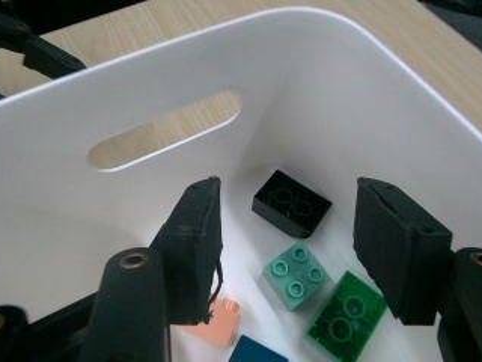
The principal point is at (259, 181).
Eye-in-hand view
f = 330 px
- Determine the 3D coordinates of the bricks in the camera frame, defined as x right, y up, z backward, and express them in m.
= 0.024, -0.060, -0.206
